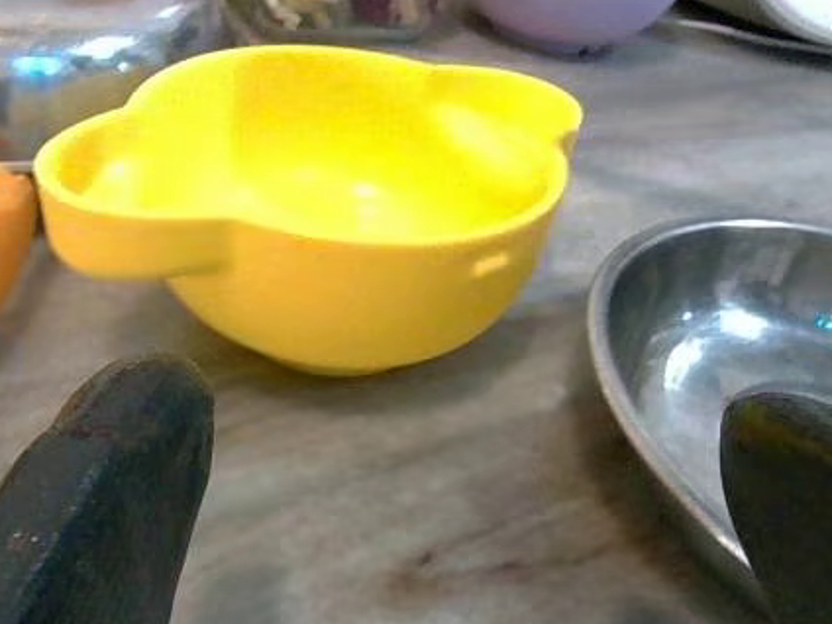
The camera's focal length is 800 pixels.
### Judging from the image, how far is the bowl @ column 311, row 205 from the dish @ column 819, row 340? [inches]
5.9 inches

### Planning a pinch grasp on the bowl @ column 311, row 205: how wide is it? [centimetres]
10.9 centimetres

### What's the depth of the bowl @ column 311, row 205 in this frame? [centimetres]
23.6 centimetres

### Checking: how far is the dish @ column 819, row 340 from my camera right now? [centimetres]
22.2 centimetres

